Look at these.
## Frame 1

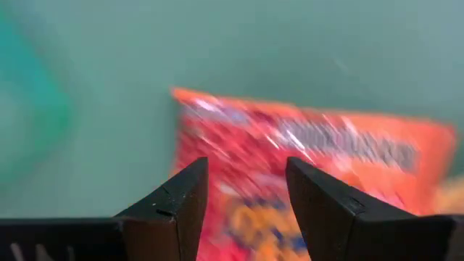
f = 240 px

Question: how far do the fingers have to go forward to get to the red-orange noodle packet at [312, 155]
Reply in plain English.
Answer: It's 9 millimetres.

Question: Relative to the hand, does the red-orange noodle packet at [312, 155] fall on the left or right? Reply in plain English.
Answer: The red-orange noodle packet at [312, 155]? right.

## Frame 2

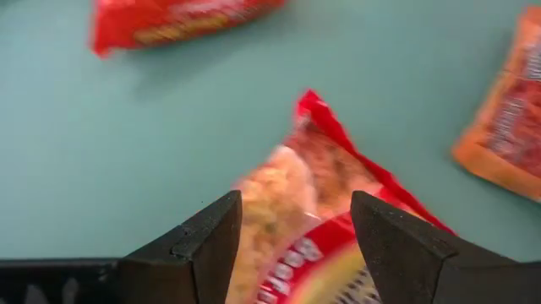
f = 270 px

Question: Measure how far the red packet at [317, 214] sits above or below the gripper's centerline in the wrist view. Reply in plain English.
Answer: Roughly 10 millimetres down.

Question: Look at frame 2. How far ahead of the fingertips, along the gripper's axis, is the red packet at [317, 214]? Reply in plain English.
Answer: The red packet at [317, 214] is 6 millimetres ahead.

